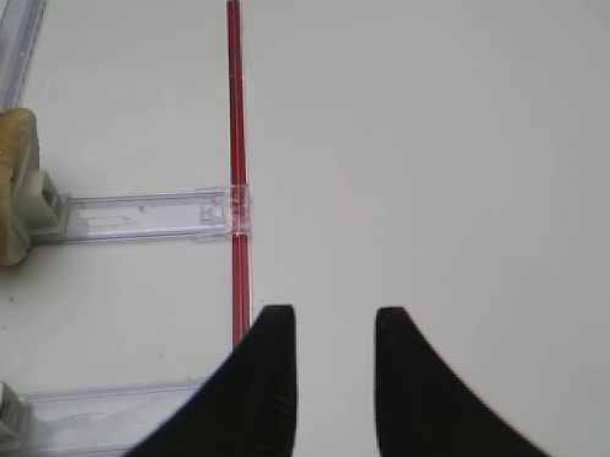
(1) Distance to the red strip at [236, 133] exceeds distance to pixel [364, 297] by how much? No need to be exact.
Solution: about 7 centimetres
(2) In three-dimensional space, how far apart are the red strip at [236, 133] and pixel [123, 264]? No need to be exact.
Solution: about 13 centimetres
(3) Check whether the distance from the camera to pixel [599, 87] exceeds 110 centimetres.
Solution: no
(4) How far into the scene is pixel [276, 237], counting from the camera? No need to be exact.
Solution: about 40 centimetres
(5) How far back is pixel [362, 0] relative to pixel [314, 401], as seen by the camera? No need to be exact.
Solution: about 20 centimetres
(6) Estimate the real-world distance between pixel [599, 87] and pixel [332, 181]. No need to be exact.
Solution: about 25 centimetres
